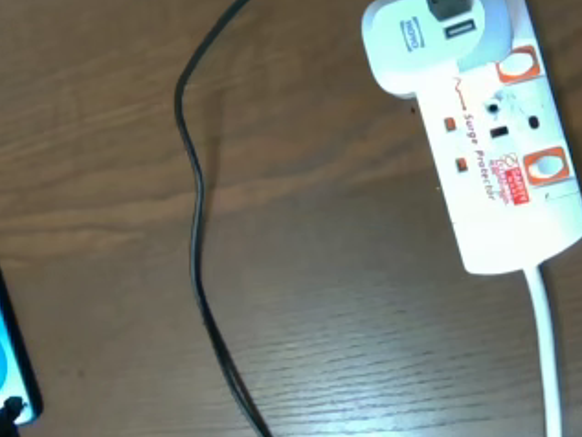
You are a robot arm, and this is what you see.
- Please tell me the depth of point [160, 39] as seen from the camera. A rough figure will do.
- about 15 inches
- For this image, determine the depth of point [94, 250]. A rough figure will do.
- about 17 inches
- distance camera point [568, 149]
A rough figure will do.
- about 12 inches
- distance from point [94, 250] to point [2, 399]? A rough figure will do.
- about 5 inches
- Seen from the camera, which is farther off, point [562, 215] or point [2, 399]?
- point [2, 399]
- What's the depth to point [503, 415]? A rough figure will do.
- about 14 inches
